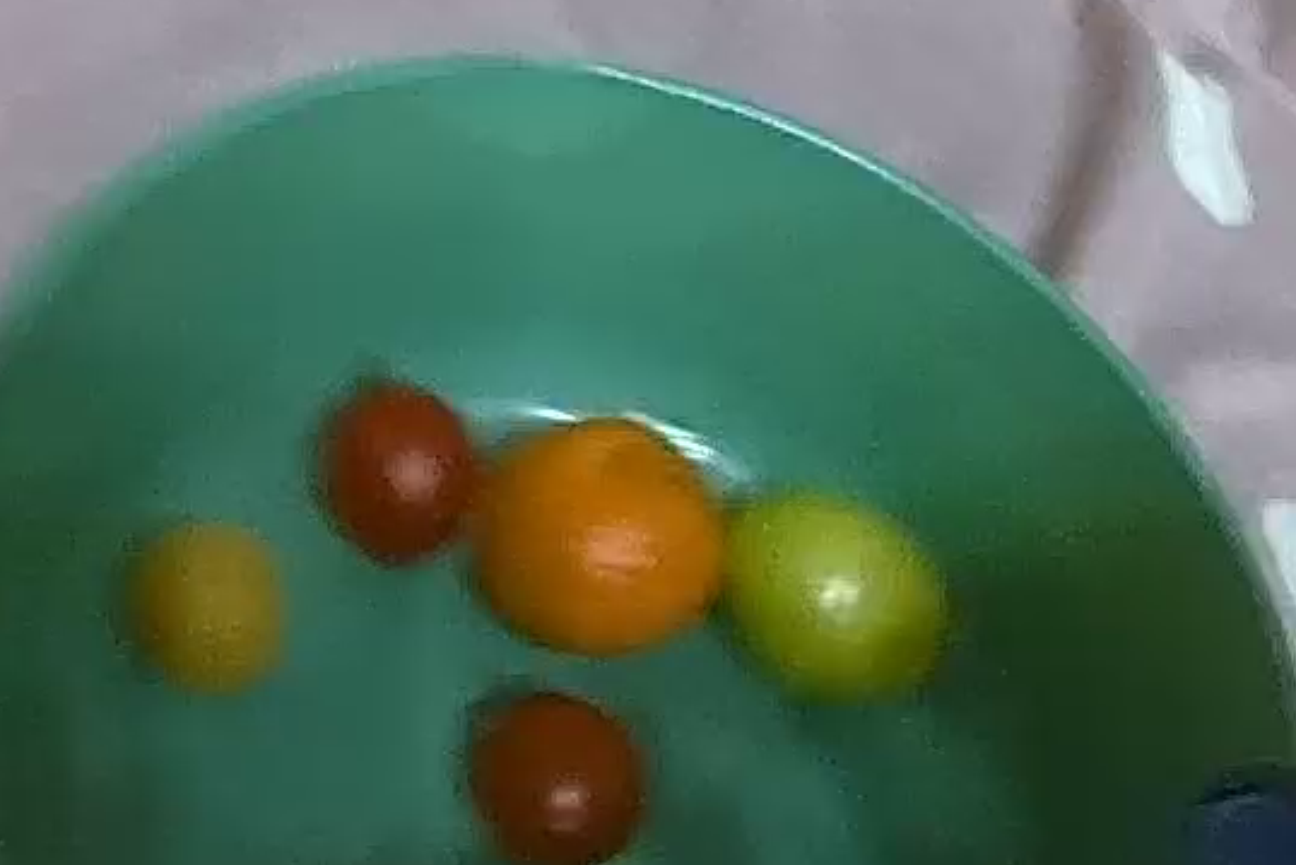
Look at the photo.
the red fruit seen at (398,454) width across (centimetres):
3
